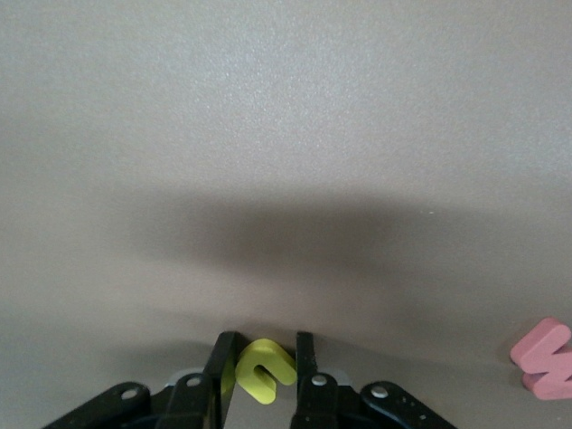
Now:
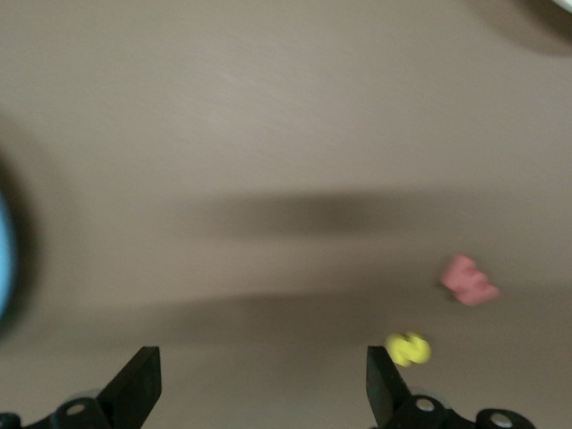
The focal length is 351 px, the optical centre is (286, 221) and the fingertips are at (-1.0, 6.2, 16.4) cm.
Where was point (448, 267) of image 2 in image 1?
[529, 334]
